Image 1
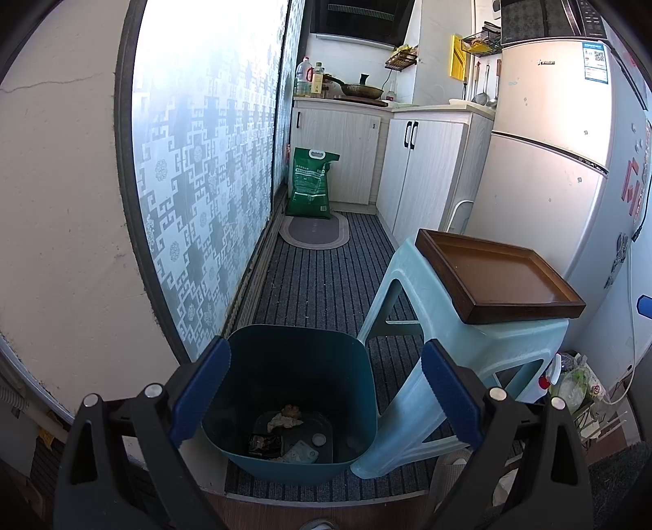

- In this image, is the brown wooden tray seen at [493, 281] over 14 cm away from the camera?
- yes
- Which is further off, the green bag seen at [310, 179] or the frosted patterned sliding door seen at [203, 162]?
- the green bag
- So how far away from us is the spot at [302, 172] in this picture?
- 140.2 cm
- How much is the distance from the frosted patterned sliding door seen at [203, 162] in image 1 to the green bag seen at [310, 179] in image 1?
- 111.6 cm
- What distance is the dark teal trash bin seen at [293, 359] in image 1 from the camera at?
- 43.1 cm
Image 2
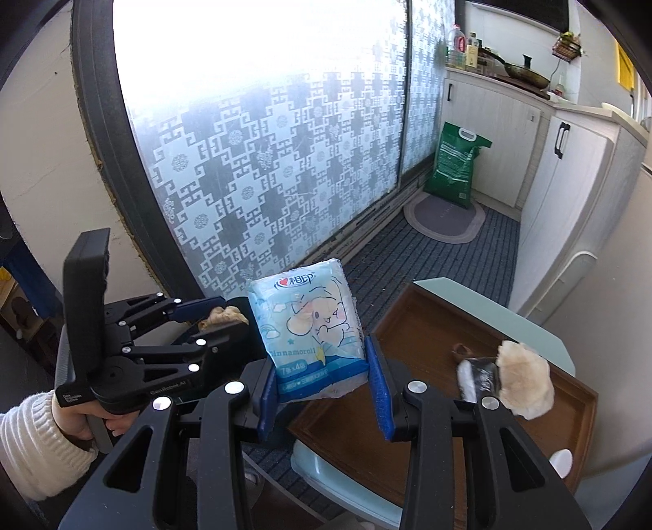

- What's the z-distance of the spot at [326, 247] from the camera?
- 77.5 cm
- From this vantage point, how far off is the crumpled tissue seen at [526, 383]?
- 13.6 cm
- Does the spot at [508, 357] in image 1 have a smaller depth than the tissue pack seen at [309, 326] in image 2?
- no
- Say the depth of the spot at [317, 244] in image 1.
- 122.2 cm
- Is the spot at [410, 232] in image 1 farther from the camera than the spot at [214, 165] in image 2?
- yes
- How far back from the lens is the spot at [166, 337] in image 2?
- 38.5 cm
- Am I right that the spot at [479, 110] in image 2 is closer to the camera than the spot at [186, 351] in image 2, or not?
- no
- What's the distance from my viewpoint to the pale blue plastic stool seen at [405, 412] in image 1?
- 30.3 cm
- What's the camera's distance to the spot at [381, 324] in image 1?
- 58.6 cm
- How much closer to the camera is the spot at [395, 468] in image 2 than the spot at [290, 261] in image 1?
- 94.5 cm
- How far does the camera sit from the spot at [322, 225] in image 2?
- 71.7 cm
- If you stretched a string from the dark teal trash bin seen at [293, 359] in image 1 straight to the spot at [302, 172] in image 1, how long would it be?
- 121.9 cm
